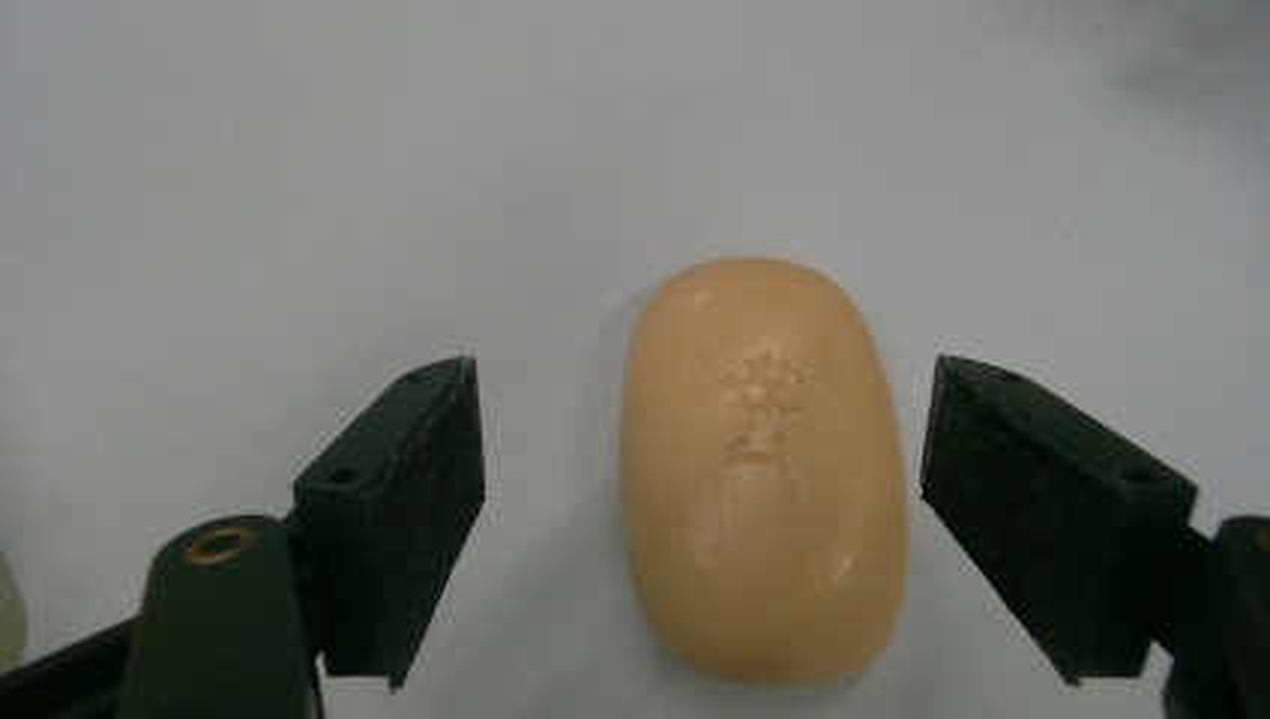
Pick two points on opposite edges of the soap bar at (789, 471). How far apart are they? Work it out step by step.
True size ≈ 5.7 cm
Edge pixels: (621, 471), (903, 471)
Size in the image = 903 - 621 = 282 px
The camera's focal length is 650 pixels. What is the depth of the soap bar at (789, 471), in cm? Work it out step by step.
Distance = focal length × true size / size in the image = 650 × 5.7 / 282 = 13.1 cm
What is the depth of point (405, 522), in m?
0.074
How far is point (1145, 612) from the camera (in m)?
0.068
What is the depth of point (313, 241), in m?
0.186
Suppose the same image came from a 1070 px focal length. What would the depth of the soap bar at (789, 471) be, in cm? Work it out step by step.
Distance = focal length × true size / size in the image = 1070 × 5.7 / 282 = 21.6 cm
